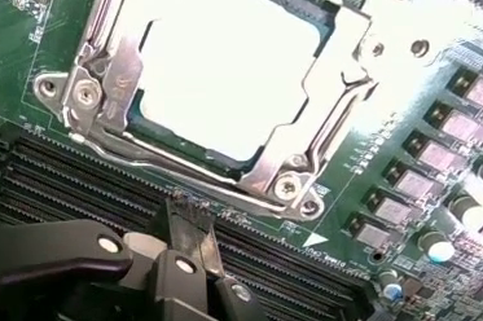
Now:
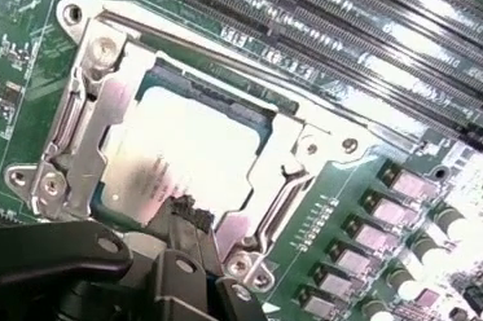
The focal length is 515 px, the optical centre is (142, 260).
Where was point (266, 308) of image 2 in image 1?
[312, 242]
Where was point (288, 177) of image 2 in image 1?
[347, 86]
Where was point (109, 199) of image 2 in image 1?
[148, 109]
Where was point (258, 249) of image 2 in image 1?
[309, 169]
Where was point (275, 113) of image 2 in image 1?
[338, 7]
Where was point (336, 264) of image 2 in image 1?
[393, 189]
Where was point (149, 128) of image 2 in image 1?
[196, 25]
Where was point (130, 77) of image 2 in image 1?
out of view
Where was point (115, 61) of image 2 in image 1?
out of view
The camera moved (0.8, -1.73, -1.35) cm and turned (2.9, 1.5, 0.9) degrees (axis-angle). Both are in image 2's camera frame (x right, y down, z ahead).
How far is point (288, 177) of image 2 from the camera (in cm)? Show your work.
Same point in image 1: (347, 86)
Lens distortion: small
Without the rotation = (347, 86) rotated by (-2.9, -1.5, -0.9) degrees = (326, 113)
Parallax in y = 113 - 177 = -64 px
Pixels from centre = 113 - 260 = -147 px
Depth = (focal length * move down - pixels from centre * move ahead) / parallax = (515 * (-1.73) - (-147) * (-1.35)) / (-64) = (-890.95 - 198.45) / (-64) = -1089.4 / (-64) = 17.0 cm
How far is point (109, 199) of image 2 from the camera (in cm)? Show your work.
Same point in image 1: (148, 109)
Lens distortion: small
Without the rotation = (148, 109) rotated by (-2.9, -1.5, -0.9) degrees = (132, 137)
Parallax in y = 137 - 199 = -62 px
Pixels from centre = 137 - 260 = -123 px
Depth = (focal length * move down - pixels from centre * move ahead) / parallax = (515 * (-1.73) - (-123) * (-1.35)) / (-62) = (-890.95 - 166.05) / (-62) = -1057 / (-62) = 17.0 cm
